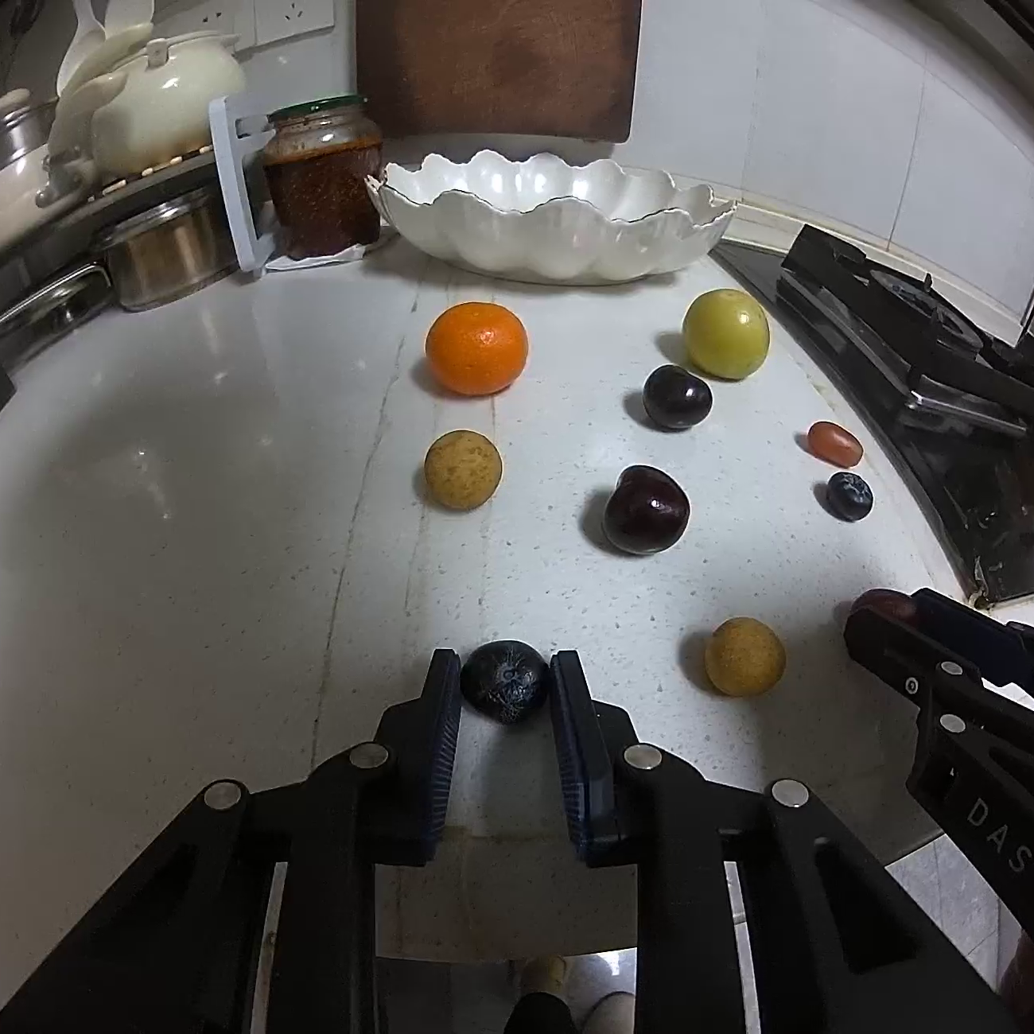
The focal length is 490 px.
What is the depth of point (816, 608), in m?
0.14
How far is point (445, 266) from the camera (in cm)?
32.1
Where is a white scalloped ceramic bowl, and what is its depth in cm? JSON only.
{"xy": [538, 220], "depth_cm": 22.5}
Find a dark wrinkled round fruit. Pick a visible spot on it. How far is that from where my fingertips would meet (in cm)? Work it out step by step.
Where the fingertips would meet: at (503, 668), depth ≈ 13.1 cm
Dark wrinkled round fruit: at (503, 676), depth ≈ 11.6 cm
Forward = object depth - fingertip depth = 11.6 - 13.1 = -1.5 cm
Right of the fingertips ≈ 0.0 cm
Down from the fingertips ≈ -0.2 cm
Distance = sqrt(forward^2 + right^2 + down^2) = sqrt((-1.5)^2 + 0.0^2 + (-0.2)^2) = 1.5 cm
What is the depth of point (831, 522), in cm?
16.8
